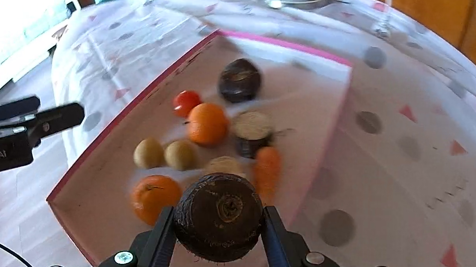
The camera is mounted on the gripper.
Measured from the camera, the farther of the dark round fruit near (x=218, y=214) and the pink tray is the pink tray.
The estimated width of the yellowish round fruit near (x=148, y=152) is 27 mm.
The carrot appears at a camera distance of 185 mm.
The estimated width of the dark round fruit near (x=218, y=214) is 41 mm.
